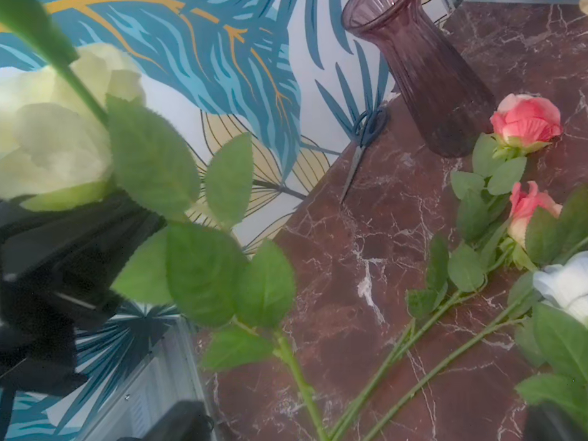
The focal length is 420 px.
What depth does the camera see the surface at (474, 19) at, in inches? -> About 24.7 in.
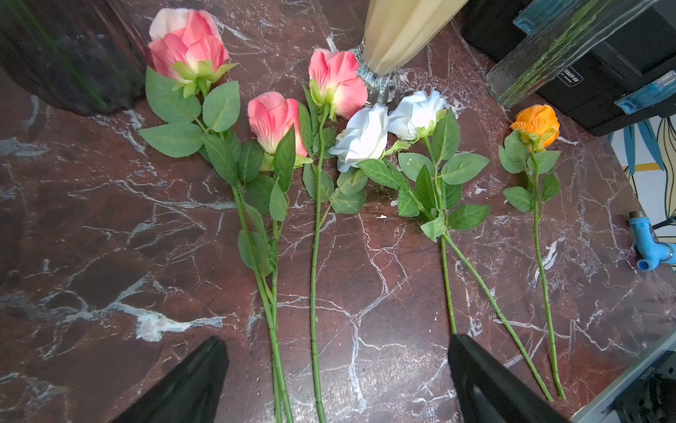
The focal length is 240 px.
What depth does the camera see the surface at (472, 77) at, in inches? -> About 17.4 in.
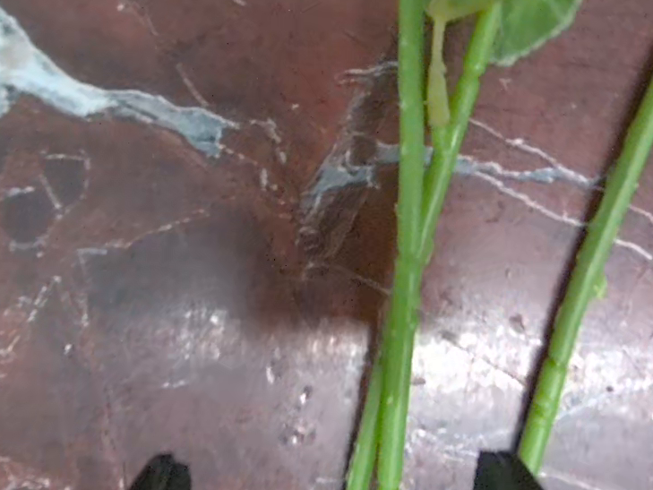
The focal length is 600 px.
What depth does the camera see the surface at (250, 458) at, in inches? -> About 6.0 in.
